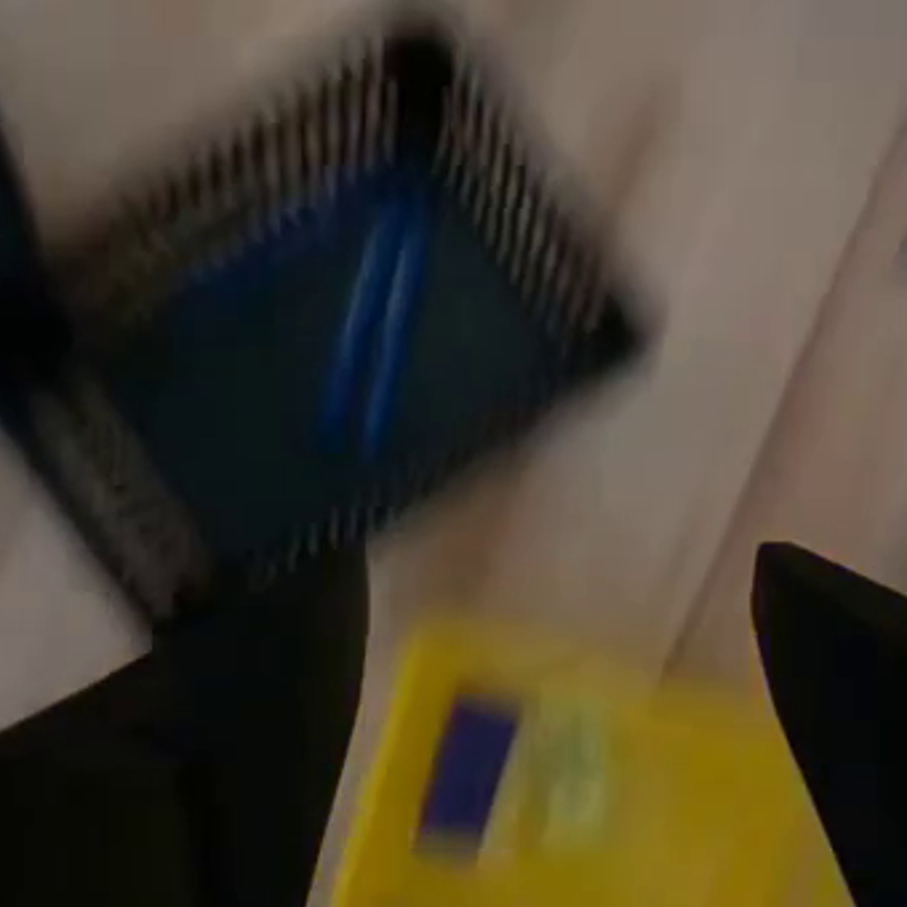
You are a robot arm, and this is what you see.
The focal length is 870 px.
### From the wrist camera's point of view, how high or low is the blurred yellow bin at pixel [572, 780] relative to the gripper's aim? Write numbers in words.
fourteen centimetres down

